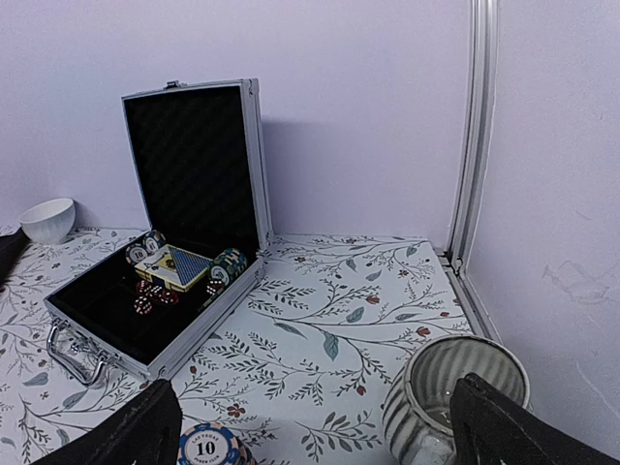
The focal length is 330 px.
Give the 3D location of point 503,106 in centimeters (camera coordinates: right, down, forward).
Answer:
(24.9, -16.1, 36.0)

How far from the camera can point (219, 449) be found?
0.164 m

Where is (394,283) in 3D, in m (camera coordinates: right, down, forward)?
(0.105, 0.067, 0.405)

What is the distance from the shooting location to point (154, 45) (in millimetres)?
409

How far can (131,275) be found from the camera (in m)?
0.389

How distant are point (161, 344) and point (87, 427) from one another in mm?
107

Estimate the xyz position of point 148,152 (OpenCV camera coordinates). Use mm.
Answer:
(-221, -105, 402)

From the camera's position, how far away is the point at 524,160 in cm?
31.8

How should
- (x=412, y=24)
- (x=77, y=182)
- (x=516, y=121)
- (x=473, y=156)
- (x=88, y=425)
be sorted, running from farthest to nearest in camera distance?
(x=77, y=182) → (x=473, y=156) → (x=412, y=24) → (x=516, y=121) → (x=88, y=425)

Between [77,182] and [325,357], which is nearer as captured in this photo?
[325,357]

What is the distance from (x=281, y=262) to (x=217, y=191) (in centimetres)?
13.2

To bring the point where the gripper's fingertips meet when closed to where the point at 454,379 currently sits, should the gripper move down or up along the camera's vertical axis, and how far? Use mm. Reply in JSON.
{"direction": "down", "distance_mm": 62}

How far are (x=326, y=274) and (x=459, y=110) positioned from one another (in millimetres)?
299

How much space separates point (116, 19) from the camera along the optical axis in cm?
38.9

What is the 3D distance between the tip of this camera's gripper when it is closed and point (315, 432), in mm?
166

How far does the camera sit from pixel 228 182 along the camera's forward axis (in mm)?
378

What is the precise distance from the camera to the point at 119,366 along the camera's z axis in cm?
25.9

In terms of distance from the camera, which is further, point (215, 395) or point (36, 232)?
point (36, 232)

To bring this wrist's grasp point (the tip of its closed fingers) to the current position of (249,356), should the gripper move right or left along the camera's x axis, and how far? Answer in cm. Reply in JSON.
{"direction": "left", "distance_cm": 6.1}

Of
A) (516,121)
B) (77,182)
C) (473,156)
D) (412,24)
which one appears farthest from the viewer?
(77,182)

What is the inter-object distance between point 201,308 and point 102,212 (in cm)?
36.2

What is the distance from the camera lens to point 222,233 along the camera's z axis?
425 mm

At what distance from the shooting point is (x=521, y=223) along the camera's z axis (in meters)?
0.329

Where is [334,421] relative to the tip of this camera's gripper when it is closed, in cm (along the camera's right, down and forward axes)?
(1.7, 10.0, 13.8)

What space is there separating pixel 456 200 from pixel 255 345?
363 mm

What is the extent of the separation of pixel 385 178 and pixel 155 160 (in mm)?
327

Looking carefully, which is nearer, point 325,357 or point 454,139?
point 325,357
